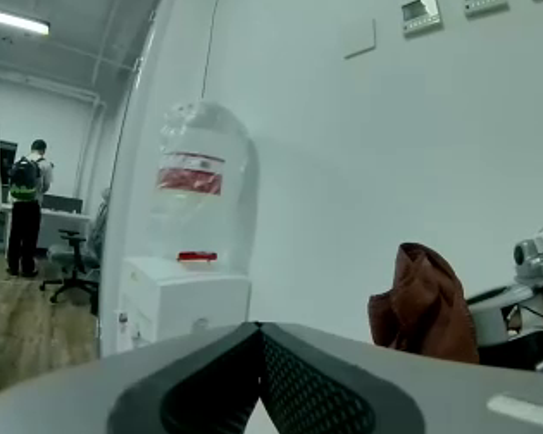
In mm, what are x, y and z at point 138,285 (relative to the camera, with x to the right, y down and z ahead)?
(-339, 179, 618)

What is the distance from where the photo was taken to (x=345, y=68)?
573 millimetres

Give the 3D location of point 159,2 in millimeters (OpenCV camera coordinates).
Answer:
(-629, -1218, 1135)

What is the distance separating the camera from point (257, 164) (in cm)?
79.0

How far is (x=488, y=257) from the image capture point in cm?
34.5

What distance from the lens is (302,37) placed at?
69.3cm

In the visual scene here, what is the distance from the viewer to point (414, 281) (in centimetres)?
19.2

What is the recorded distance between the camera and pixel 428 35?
1.360 ft

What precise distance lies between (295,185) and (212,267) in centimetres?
31.7

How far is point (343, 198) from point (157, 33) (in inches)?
53.25

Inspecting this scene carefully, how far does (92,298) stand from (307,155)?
2.39 m

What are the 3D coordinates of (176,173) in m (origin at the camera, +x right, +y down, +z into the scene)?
(-0.248, -0.114, 0.649)

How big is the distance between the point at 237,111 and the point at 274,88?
207mm

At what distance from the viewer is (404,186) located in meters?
0.46

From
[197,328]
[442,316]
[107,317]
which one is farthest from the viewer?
[107,317]

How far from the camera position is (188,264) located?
66.5cm

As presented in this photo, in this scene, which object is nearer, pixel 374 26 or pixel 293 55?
pixel 374 26

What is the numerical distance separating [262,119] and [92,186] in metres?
3.97

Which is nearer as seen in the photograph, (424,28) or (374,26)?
(424,28)

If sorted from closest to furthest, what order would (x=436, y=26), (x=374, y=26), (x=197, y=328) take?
(x=436, y=26)
(x=374, y=26)
(x=197, y=328)

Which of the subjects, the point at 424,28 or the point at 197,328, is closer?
the point at 424,28

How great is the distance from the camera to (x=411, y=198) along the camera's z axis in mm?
450

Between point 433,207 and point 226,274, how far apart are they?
531 millimetres
